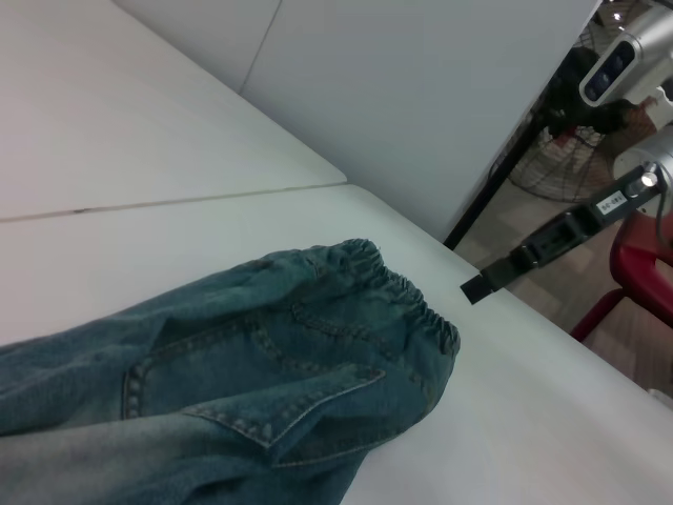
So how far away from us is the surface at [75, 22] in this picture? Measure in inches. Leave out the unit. 32.6
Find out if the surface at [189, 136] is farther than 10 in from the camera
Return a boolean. true
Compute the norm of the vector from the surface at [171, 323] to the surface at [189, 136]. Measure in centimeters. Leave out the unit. 35.6
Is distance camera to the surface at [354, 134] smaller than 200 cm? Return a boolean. true
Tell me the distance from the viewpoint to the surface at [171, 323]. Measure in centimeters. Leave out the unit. 38.4
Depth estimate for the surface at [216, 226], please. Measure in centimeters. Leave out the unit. 54.6
